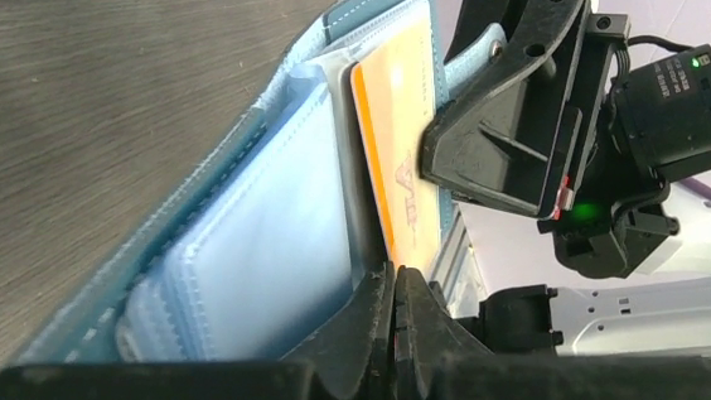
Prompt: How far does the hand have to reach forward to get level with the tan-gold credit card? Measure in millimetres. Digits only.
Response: 39

